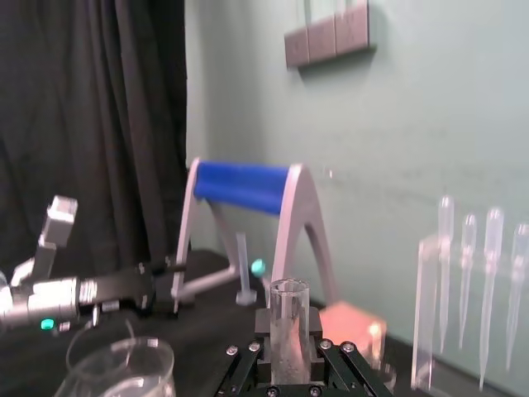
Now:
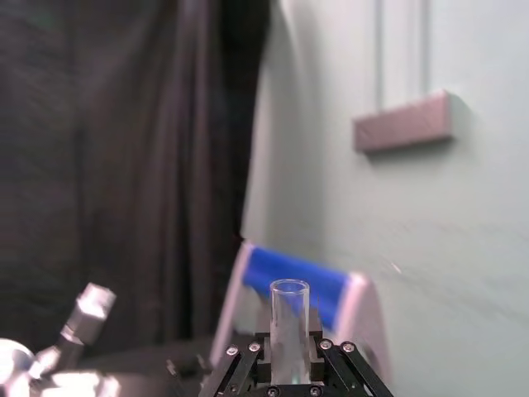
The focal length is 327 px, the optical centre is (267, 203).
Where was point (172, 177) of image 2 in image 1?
[103, 109]
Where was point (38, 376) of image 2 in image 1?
[17, 283]
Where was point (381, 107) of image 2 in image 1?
[310, 20]
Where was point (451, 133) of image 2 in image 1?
[372, 43]
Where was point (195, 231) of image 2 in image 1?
[138, 161]
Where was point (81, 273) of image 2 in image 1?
[17, 221]
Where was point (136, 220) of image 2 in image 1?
[71, 159]
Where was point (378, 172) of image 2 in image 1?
[310, 87]
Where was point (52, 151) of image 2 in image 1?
out of view
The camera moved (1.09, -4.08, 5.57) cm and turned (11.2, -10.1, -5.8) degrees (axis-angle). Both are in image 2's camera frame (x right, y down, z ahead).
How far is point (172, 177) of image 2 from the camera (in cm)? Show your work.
Match in image 1: (103, 109)
Lens distortion: small
Corrected for the turn = (103, 109) rotated by (-11.2, 10.1, 5.8) degrees = (181, 168)
Parallax in x = 181 - 172 = 9 px, too small to triangulate
Estimated depth: about 108.2 cm
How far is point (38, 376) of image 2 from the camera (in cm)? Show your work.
Match in image 1: (17, 283)
Lens distortion: small
Corrected for the turn = (17, 283) rotated by (-11.2, 10.1, 5.8) degrees = (78, 319)
Parallax in y = 319 - 376 = -57 px
Pixels from centre = 319 - 203 = 116 px
Depth = (focal length * move down - pixels from centre * move ahead) / parallax = (327 * (-4.08) - 116 * 5.57) / (-57) = (-1334.16 - 646.12) / (-57) = -1980.28 / (-57) = 34.7 cm
